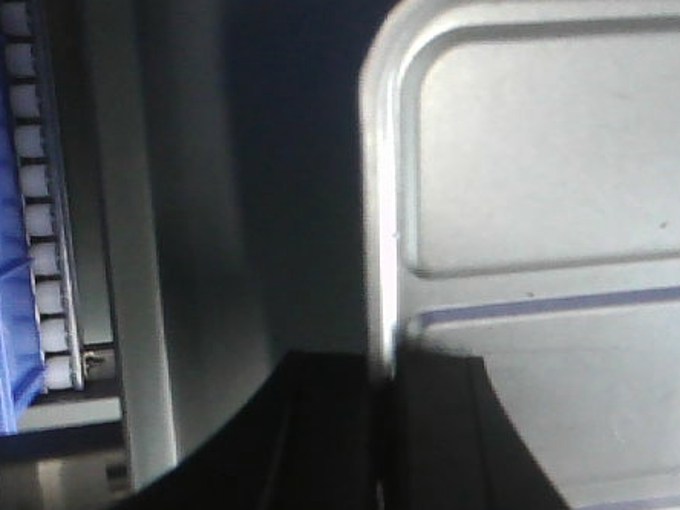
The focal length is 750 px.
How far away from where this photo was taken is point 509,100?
0.396ft

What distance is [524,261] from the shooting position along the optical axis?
12.7cm

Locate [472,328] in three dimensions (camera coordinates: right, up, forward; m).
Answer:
(0.022, -0.012, 0.127)

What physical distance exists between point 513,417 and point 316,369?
4.4cm

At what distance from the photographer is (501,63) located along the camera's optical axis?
4.70 inches

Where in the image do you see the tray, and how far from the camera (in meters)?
[628, 172], 0.127 meters

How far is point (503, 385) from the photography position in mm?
131

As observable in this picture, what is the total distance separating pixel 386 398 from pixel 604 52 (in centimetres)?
6.6

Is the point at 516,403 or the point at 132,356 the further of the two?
the point at 132,356

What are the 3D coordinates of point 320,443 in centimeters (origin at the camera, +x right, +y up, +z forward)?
(-0.2, -2.3, 9.4)

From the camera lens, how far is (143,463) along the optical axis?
19.2 centimetres

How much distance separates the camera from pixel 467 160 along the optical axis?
12.2cm

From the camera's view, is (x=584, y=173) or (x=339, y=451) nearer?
(x=339, y=451)

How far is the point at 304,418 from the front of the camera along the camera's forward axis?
3.89 inches

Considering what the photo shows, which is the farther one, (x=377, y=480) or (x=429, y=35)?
(x=429, y=35)

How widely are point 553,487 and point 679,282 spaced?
6.4 centimetres

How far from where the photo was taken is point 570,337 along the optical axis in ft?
0.434

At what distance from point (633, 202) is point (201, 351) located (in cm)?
11.6
